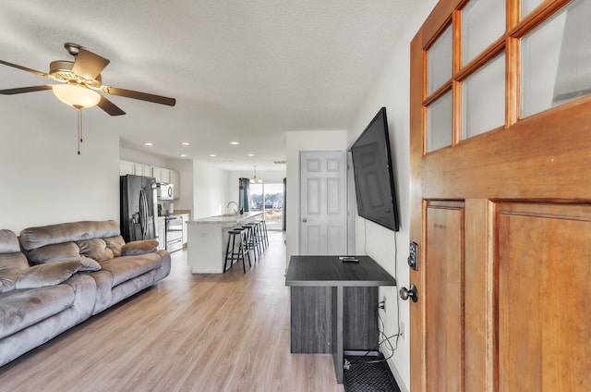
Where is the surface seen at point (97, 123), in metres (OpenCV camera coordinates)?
(-2.90, -1.06, 3.95)

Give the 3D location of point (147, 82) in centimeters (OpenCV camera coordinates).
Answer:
(-142, -108, 258)

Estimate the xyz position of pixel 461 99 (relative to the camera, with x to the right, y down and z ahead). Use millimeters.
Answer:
(532, -310, 865)

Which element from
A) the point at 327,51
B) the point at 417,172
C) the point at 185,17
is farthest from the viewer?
the point at 327,51

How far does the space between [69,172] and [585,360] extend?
200 inches

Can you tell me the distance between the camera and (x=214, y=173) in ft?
30.4

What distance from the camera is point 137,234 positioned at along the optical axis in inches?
192

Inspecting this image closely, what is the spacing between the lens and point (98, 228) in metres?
3.89

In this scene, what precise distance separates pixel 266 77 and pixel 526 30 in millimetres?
2136

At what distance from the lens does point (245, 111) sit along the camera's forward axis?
3389mm

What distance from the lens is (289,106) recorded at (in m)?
3.24

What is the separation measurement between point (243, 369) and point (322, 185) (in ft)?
9.37

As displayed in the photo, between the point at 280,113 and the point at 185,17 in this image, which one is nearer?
the point at 185,17

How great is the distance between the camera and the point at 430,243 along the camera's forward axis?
981mm

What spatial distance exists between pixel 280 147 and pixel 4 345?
15.4 feet

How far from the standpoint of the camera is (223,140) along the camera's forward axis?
505 cm

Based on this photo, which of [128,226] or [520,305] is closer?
[520,305]

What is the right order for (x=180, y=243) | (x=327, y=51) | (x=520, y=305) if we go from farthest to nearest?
(x=180, y=243)
(x=327, y=51)
(x=520, y=305)

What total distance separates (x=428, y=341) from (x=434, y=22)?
1.16 m

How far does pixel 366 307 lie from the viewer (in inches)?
92.0

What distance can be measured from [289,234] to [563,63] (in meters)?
3.99

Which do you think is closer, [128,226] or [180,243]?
[128,226]

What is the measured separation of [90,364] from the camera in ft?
7.30
